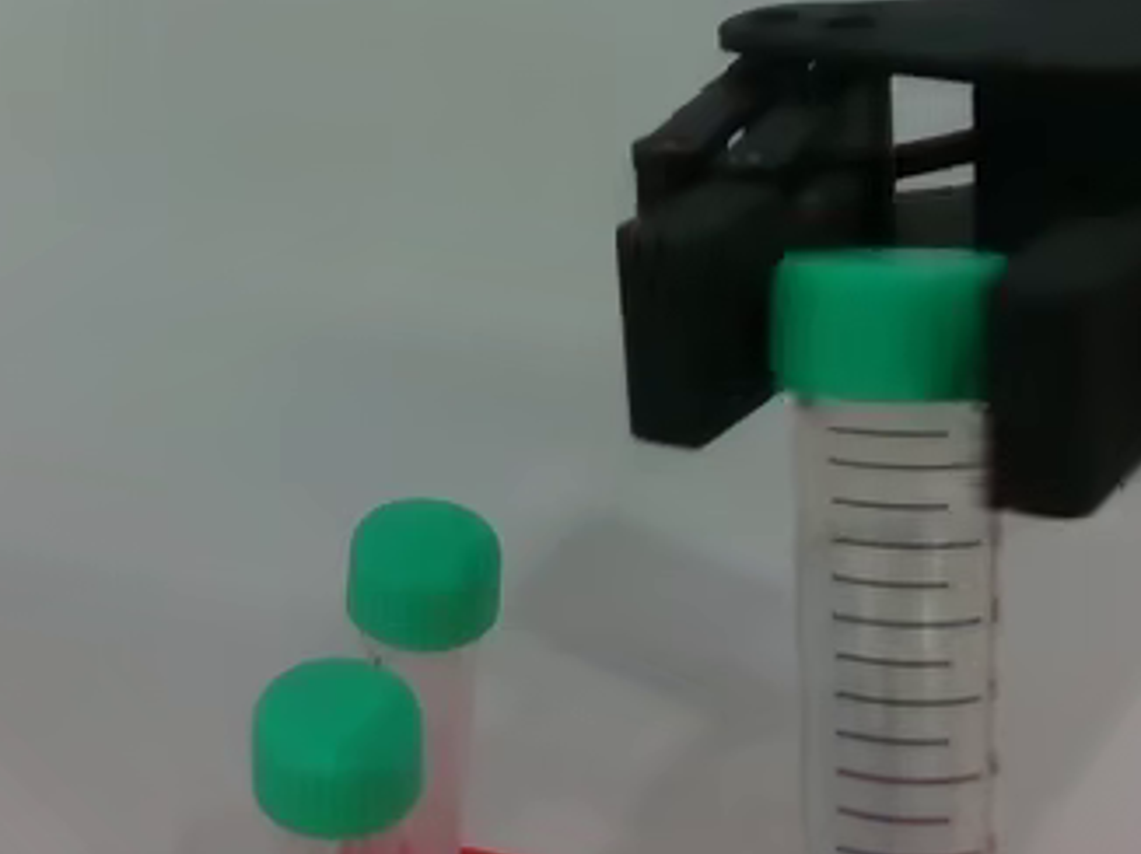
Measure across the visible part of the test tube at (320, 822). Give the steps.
Physical span ≈ 1.6 cm
Endpoints: (271, 822), (404, 822)
Span in pixels = 404 − 271 = 133 px
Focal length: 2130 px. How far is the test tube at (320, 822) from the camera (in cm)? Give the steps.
Depth = focal length × physical span ÷ span in pixels = 2130 × 1.6 ÷ 133 = 25.6 cm
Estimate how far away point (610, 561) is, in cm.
47.2
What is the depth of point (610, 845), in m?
0.397
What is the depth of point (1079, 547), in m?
0.485
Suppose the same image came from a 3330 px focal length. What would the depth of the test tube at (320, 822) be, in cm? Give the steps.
Depth = focal length × physical span ÷ span in pixels = 3330 × 1.6 ÷ 133 = 40.1 cm
